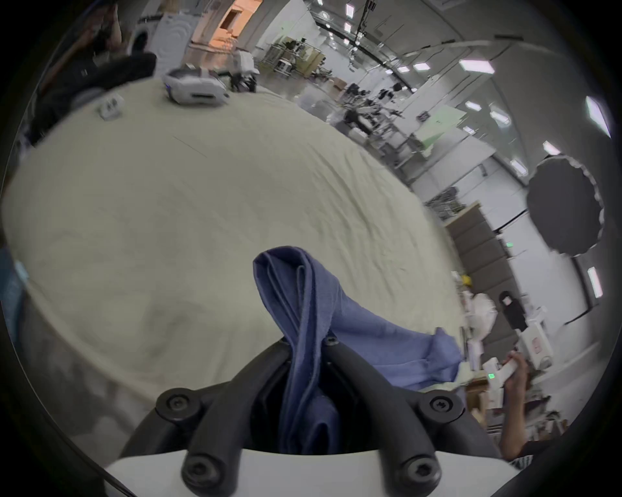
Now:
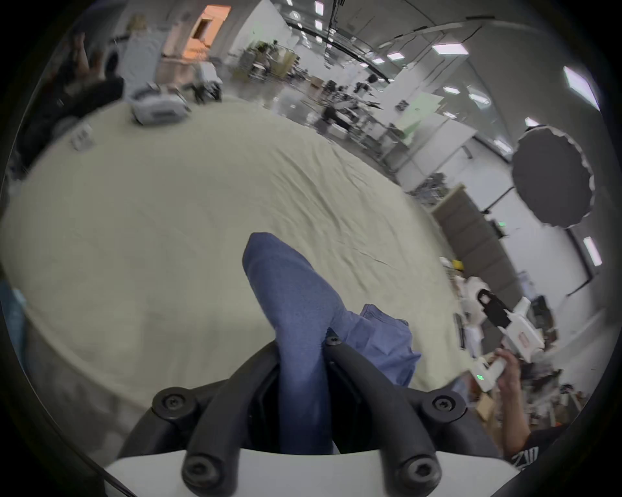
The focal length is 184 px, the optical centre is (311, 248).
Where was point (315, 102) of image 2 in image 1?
[337, 103]
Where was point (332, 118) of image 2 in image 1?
[355, 121]
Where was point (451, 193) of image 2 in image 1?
[466, 210]
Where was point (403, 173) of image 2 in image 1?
[419, 184]
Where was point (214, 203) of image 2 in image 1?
[259, 194]
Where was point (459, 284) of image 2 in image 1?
[466, 300]
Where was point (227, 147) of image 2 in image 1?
[267, 139]
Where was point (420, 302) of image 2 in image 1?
[434, 312]
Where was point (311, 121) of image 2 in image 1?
[332, 122]
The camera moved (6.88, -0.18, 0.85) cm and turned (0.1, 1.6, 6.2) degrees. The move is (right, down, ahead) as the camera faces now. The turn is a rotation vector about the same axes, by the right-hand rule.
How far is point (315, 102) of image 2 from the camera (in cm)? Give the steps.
Match in image 1: (337, 103)
Lens distortion: too large to triangulate
Depth ≈ 430.9 cm
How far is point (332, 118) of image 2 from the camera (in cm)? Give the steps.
Match in image 1: (355, 121)
Lens distortion: too large to triangulate
Depth ≈ 315.2 cm
